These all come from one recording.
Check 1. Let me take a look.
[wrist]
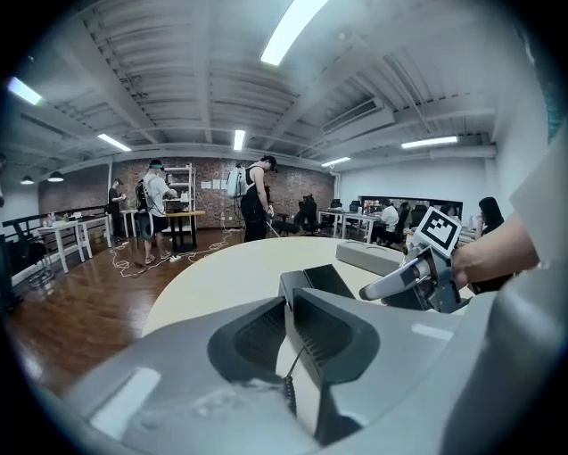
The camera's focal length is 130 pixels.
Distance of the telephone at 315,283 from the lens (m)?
0.23m
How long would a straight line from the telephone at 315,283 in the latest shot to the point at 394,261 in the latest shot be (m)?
0.32m
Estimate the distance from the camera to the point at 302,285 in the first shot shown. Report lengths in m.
0.22m
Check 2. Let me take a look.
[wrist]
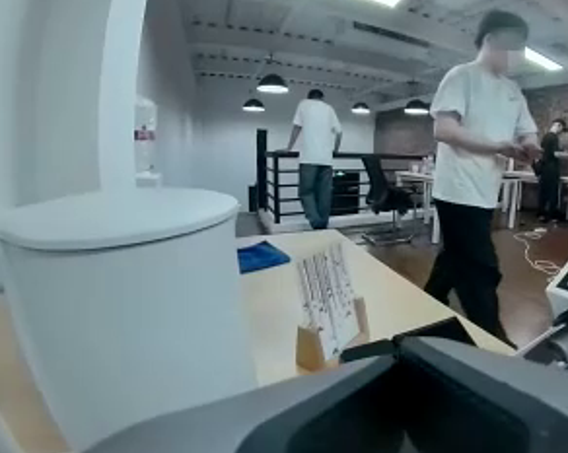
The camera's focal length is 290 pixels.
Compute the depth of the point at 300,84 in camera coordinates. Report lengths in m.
5.31m
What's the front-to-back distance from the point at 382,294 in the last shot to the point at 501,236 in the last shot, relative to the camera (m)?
2.39m
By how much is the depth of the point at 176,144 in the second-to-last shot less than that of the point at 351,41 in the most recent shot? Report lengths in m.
1.02m
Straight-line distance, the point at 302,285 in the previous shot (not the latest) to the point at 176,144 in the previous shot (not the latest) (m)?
4.61m
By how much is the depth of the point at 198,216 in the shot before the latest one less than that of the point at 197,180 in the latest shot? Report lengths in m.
1.78m
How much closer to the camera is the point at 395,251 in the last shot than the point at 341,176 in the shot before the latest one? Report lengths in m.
2.50m
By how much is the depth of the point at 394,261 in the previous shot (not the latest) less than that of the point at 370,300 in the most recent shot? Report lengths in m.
0.14m
